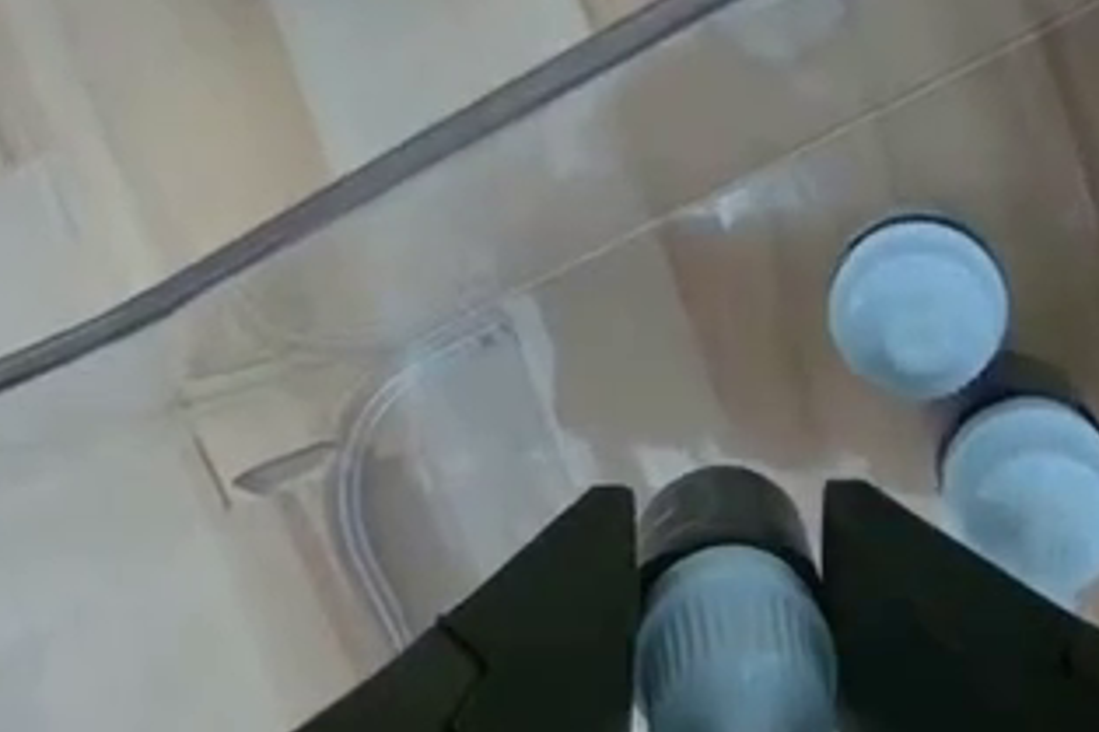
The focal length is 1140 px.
> Quick check: is the tiny white-capped bottle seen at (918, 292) more than 0.7 centimetres wide? Answer yes or no.
yes
> Does the tiny white-capped bottle need moving right or left to be centred horizontally in the frame?
left
